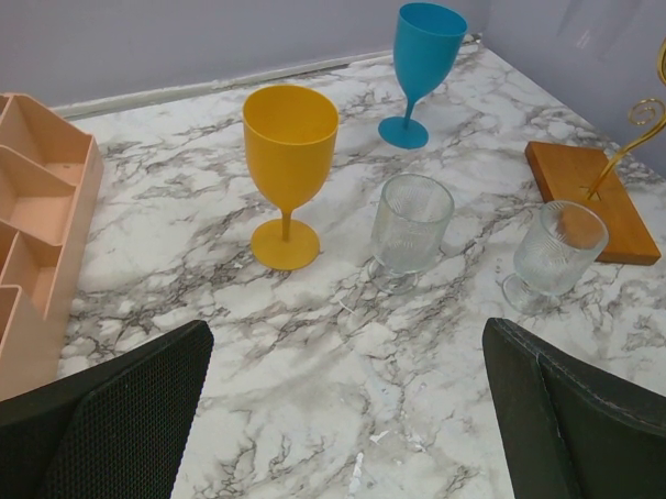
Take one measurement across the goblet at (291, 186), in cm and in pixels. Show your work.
Real span ≈ 18.5 cm
Opposite edges: (291, 85), (291, 269)
Apparent span = 269 − 85 = 184 px
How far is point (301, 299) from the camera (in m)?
0.48
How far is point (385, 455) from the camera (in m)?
0.40
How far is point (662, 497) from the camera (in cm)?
6.1
